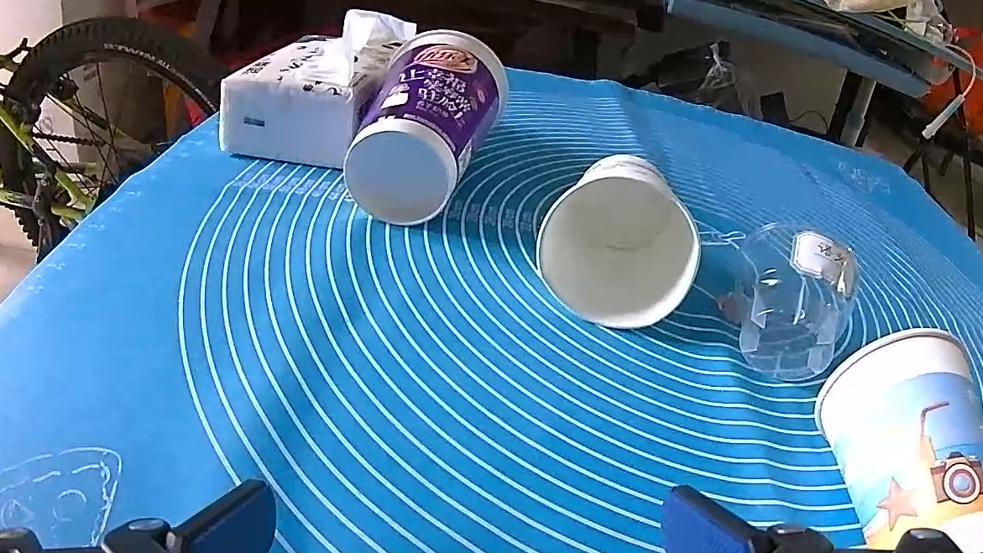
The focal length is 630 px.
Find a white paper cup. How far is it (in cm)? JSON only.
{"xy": [619, 245], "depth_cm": 24.5}
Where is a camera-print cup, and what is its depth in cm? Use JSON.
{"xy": [917, 442], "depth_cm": 16.0}
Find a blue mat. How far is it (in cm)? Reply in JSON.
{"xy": [387, 379], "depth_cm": 22.0}
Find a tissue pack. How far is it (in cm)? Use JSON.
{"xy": [295, 99], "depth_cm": 32.1}
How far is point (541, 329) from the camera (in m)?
0.253
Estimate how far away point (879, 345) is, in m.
0.182
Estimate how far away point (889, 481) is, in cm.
16.3
